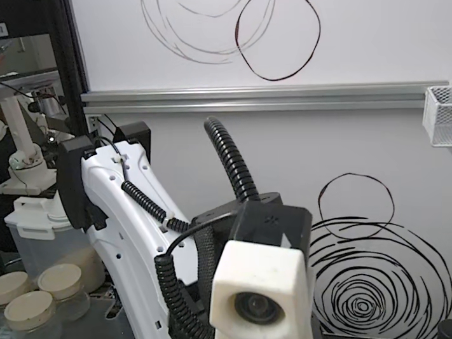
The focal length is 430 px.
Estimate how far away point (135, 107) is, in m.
0.690
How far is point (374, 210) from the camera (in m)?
0.703
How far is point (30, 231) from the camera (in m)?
0.835
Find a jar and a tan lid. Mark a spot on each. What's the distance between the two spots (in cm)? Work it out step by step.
Jar: at (61, 278), depth: about 81.8 cm
Tan lid: at (14, 283), depth: about 81.1 cm
Gap across the image: about 8.7 cm
Depth gap = 81.8 - 81.1 = 0.7 cm
Straight-line distance = sqrt(gap across the image^2 + depth gap^2) = sqrt(8.7^2 + 0.7^2) = 8.7 cm
